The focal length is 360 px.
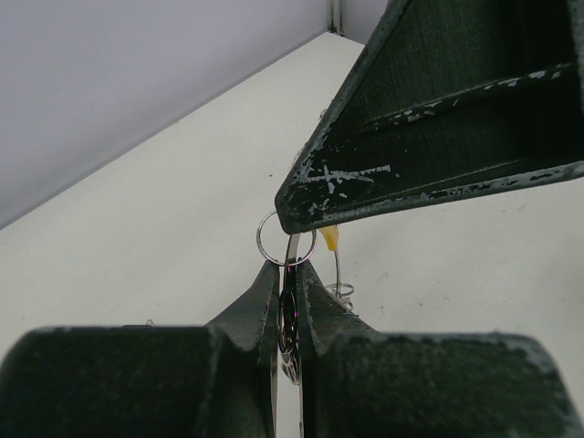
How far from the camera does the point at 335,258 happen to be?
444 millimetres

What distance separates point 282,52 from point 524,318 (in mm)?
661

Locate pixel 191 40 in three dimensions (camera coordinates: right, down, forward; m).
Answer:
(-0.176, -0.316, 0.617)

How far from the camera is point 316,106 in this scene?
0.632m

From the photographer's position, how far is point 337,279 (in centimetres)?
42.3

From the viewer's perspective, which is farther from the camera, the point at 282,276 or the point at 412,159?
the point at 282,276

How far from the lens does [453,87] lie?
9.1 centimetres

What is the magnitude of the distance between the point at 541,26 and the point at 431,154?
37mm

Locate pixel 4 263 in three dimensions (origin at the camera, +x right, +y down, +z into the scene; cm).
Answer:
(-40.8, 5.8, 50.1)

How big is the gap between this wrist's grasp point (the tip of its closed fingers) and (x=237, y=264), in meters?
0.317

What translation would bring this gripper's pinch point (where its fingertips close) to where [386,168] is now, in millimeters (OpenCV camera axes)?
(26, -33, -50)

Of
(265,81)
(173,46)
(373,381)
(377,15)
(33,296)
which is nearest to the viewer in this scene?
(373,381)

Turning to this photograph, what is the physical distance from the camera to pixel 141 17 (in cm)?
54.3

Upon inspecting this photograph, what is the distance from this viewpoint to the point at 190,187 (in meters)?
0.547

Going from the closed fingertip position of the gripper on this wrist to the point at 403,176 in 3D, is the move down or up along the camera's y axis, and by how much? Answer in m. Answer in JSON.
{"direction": "up", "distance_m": 0.031}

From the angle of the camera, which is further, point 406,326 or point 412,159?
point 406,326

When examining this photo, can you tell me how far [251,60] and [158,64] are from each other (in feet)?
0.658

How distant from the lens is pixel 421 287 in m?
0.409

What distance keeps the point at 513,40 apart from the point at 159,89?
639 millimetres

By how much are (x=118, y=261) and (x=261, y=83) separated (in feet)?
1.396

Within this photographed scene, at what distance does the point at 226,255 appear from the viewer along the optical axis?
46.7 cm

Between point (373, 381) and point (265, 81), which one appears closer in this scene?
point (373, 381)

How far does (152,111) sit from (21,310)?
0.375 meters

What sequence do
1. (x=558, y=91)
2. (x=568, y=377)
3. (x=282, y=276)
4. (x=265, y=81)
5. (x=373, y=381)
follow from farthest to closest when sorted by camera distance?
(x=265, y=81), (x=568, y=377), (x=282, y=276), (x=558, y=91), (x=373, y=381)

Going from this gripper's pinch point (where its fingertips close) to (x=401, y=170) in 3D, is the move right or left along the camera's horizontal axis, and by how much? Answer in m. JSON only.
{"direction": "right", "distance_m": 0.030}

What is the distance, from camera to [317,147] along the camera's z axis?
0.102 metres

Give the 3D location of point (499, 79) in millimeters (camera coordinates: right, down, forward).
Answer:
(52, -36, 89)
